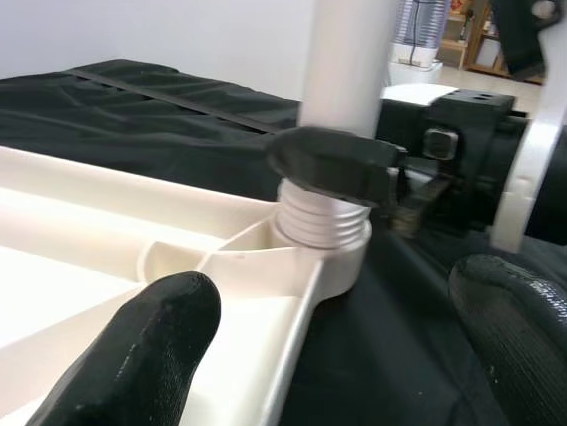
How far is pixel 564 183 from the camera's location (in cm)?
14.0

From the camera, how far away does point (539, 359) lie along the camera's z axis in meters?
0.065

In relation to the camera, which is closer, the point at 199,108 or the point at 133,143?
the point at 133,143

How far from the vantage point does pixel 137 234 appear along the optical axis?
0.205 m

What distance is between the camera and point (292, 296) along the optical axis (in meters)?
0.201

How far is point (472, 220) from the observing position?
16.3cm

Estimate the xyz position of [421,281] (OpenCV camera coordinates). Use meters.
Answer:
(0.085, 0.042, 0.244)

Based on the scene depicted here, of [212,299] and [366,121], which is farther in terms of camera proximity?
[366,121]

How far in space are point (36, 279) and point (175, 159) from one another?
0.612 feet

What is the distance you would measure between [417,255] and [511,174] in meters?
0.126

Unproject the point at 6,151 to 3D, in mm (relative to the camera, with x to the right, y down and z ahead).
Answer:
(-163, -36, 248)

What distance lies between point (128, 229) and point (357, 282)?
131 millimetres

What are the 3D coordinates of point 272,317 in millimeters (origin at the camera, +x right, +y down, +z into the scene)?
(-5, 49, 191)

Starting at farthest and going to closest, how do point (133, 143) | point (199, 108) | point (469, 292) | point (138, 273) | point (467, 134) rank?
1. point (199, 108)
2. point (133, 143)
3. point (138, 273)
4. point (467, 134)
5. point (469, 292)

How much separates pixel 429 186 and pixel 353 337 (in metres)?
0.090

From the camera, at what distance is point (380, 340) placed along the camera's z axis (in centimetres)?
20.4

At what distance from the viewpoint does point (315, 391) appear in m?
0.177

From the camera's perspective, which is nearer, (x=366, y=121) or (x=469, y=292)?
(x=469, y=292)

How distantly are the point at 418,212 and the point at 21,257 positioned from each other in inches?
8.08

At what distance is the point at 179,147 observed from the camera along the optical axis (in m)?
0.395

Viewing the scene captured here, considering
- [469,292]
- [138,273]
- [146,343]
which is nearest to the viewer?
[146,343]

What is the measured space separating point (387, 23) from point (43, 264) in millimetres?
205

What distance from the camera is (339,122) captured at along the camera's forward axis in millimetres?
174
